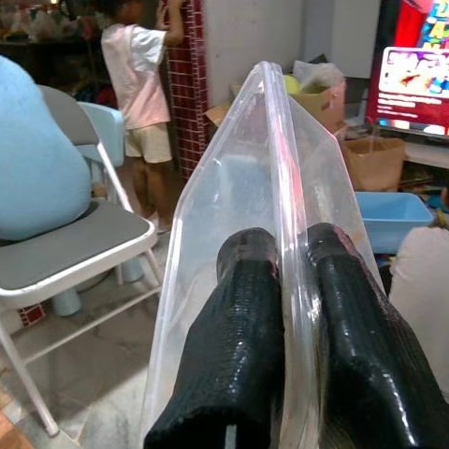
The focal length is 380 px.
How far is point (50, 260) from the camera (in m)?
0.859
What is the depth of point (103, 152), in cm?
109.0
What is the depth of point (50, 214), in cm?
95.8
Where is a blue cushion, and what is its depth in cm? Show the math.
Pixel: (25, 182)
Edge pixels: (24, 72), (24, 238)
Apparent size = 238 - 72 = 166 px
True size ≈ 41.7 cm
Depth = focal length * true size / apparent size = 380 * 41.7 / 166 = 95.5 cm
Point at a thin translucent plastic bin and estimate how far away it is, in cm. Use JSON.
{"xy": [243, 181], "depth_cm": 15.8}
